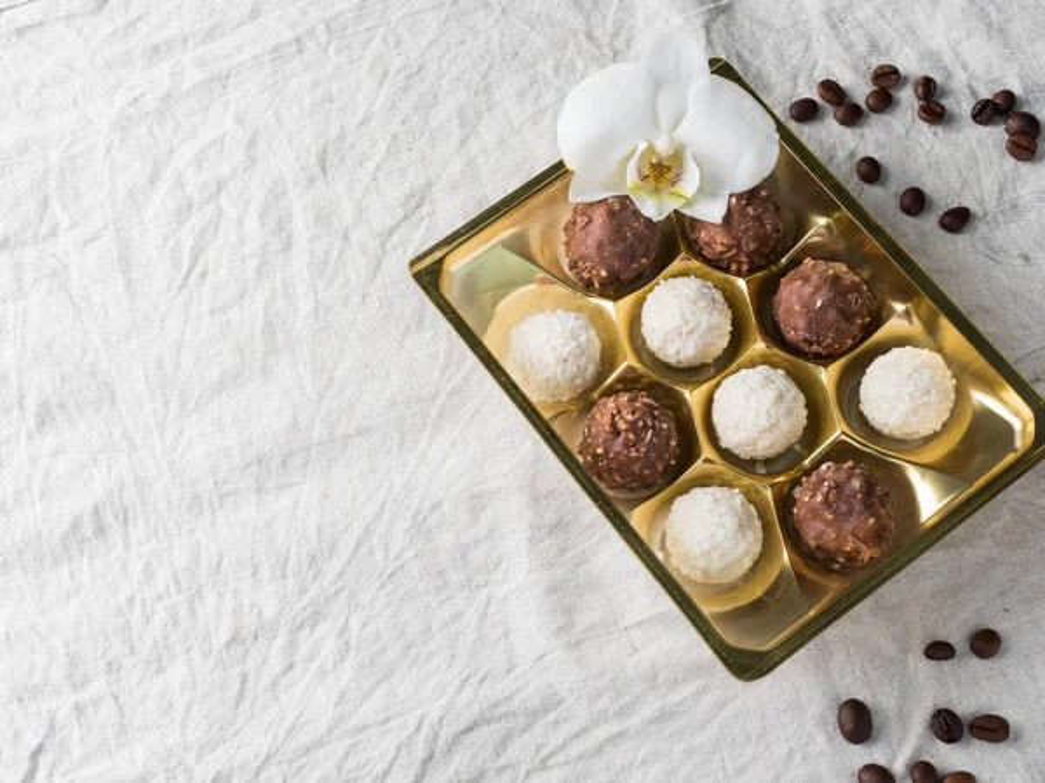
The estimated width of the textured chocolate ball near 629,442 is 3.0 centimeters.
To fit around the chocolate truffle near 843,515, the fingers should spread 2.9 centimeters.
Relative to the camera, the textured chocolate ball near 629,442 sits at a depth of 56.9 centimeters.
